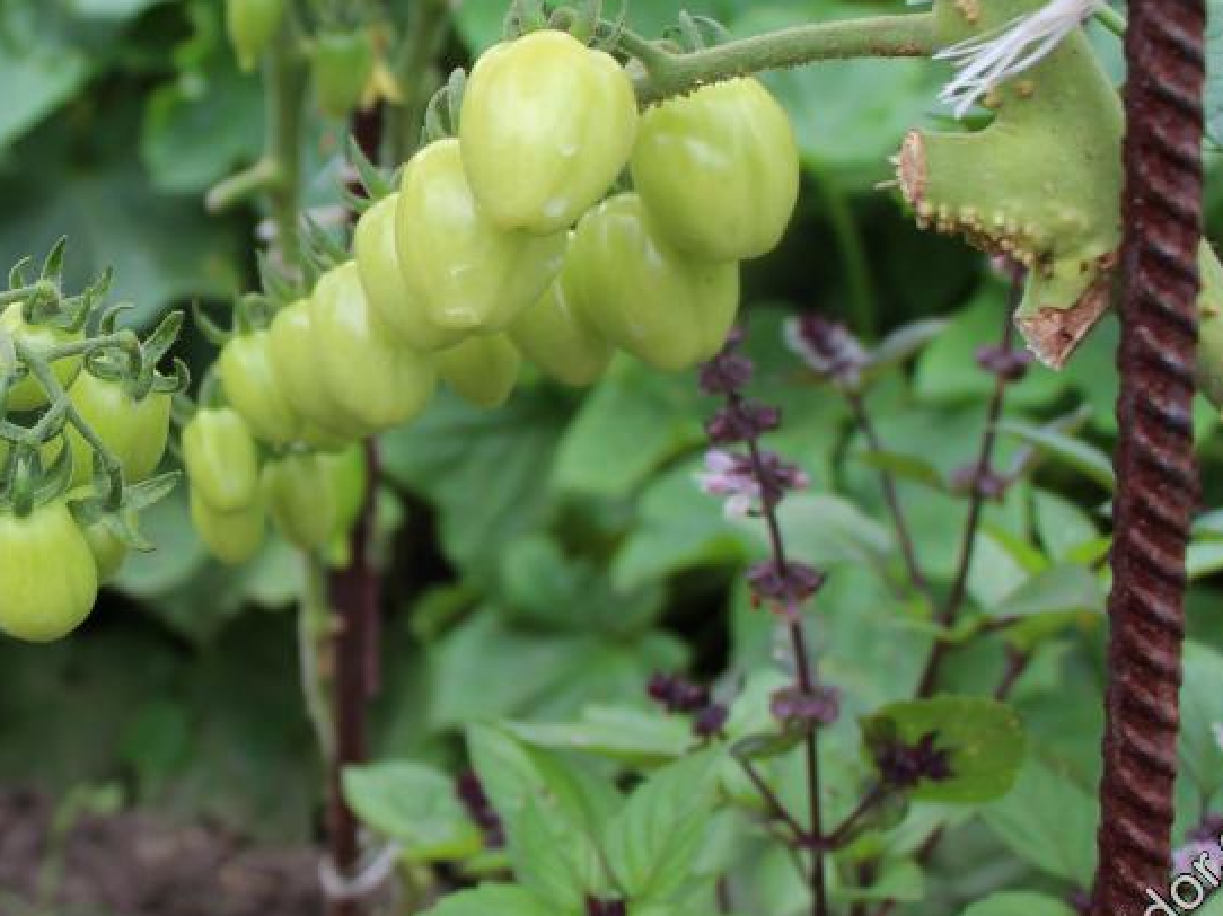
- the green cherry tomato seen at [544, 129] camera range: 19 inches
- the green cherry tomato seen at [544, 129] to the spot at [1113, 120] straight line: 4 inches
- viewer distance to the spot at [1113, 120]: 19 inches
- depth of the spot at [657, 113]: 20 inches
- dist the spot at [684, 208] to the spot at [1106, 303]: 3 inches
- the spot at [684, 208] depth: 20 inches
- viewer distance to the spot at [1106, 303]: 19 inches
